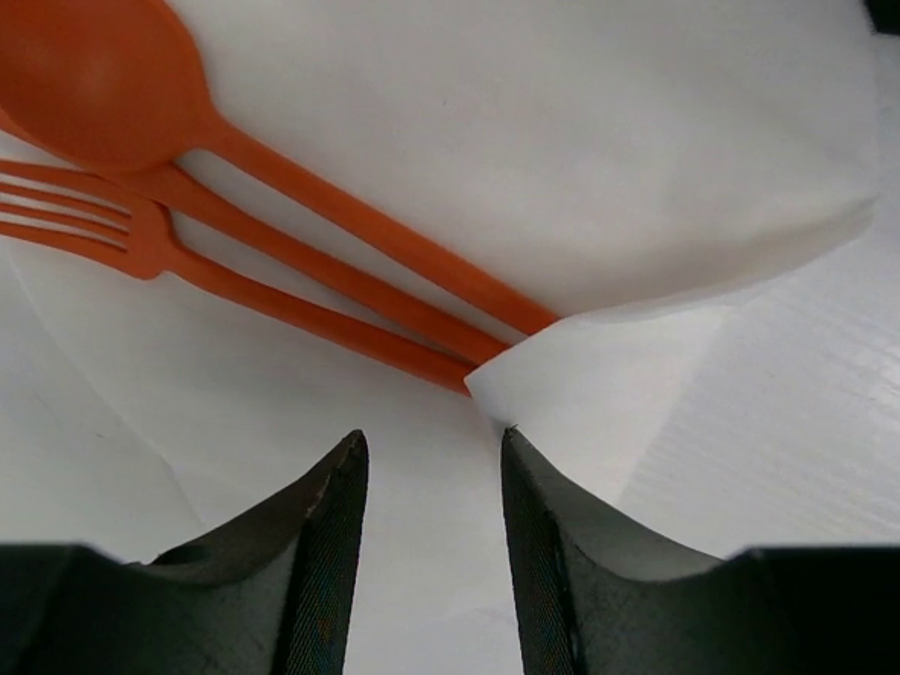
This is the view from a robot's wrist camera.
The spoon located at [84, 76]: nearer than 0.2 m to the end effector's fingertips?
yes
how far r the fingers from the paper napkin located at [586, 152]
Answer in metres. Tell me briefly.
That's about 0.078 m.
